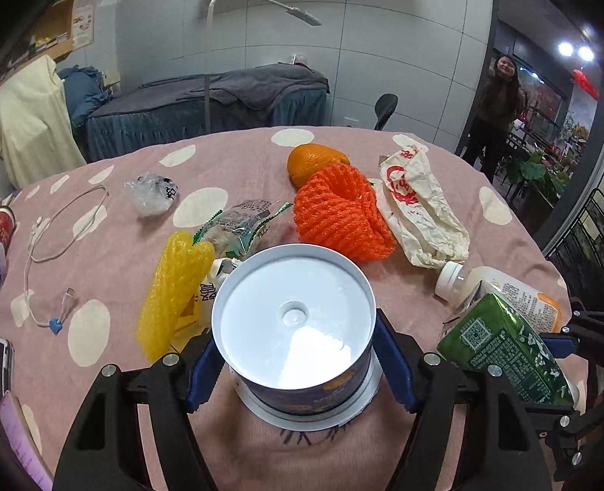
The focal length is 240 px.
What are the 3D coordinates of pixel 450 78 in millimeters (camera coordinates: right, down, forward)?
(729, -837, 763)

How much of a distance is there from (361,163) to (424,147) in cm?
15.1

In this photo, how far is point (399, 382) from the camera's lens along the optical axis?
0.235 ft

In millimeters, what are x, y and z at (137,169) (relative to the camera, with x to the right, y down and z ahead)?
(-289, -135, 323)

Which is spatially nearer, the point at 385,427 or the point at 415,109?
the point at 385,427

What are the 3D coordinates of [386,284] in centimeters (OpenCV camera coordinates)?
(7.1, 3.3, 18.7)

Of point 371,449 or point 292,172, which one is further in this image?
point 292,172

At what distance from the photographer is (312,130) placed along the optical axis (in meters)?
0.366

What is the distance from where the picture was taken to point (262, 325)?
8.9 centimetres

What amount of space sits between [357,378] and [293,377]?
0.035 metres

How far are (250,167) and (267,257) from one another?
0.706 feet

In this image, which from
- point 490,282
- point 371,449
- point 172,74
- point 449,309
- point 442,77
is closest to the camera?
point 371,449

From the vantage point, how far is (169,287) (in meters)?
0.108

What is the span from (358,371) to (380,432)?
62mm

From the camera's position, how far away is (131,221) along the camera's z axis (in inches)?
9.30

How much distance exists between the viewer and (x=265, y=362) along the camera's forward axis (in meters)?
0.078

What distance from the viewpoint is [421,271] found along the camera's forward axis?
21.5 cm

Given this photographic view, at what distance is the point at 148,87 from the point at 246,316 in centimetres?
215.2

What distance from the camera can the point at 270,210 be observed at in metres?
0.186

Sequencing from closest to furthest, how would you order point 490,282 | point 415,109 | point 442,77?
1. point 490,282
2. point 442,77
3. point 415,109

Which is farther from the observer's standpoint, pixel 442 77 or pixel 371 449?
pixel 442 77

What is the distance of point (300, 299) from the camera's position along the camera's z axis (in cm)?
9.6

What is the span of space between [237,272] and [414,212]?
181mm
